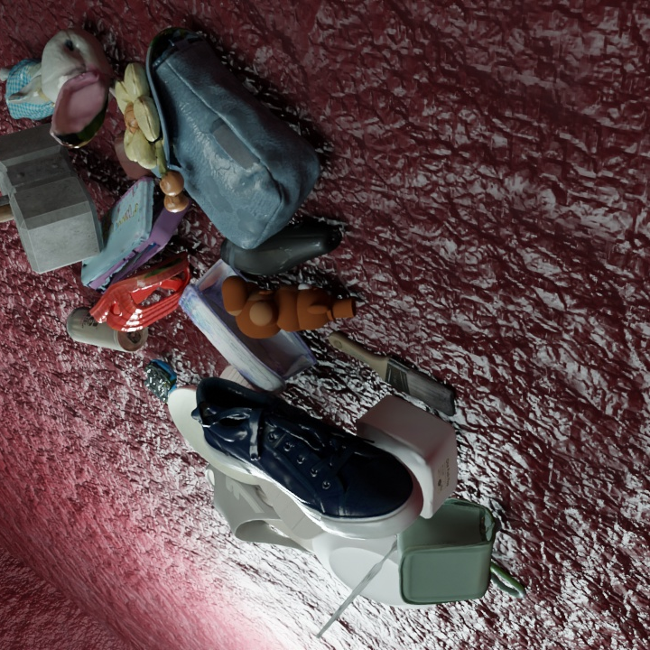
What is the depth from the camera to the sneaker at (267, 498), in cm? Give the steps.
Edges: (233, 366), (295, 540)
Physical size across the line of sight ≈ 22.6 cm
Size in the image = √((295 - 233)² + (540 - 366)²) = 185 px
Focal length ≈ 830 px
Depth = focal length · physical size / size in the image = 830 · 22.6 / 185 = 101.4 cm
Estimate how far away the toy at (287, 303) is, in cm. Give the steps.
Edges: (221, 294), (354, 315)
Physical size across the line of sight ≈ 13.4 cm
Size in the image = √((354 - 221)² + (315 - 294)²) = 135 px
Depth = focal length · physical size / size in the image = 830 · 13.4 / 135 = 82.4 cm
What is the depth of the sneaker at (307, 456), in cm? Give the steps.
Edges: (194, 408), (415, 519)
Physical size across the line of sight ≈ 25.3 cm
Size in the image = √((415 - 194)² + (519 - 408)²) = 247 px
Depth = focal length · physical size / size in the image = 830 · 25.3 / 247 = 85.0 cm
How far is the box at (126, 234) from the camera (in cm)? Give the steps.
Edges: (81, 282), (162, 202)
Physical size across the line of sight ≈ 13.0 cm
Size in the image = √((162 - 81)² + (282 - 202)²) = 114 px
Depth = focal length · physical size / size in the image = 830 · 13.0 / 114 = 94.6 cm
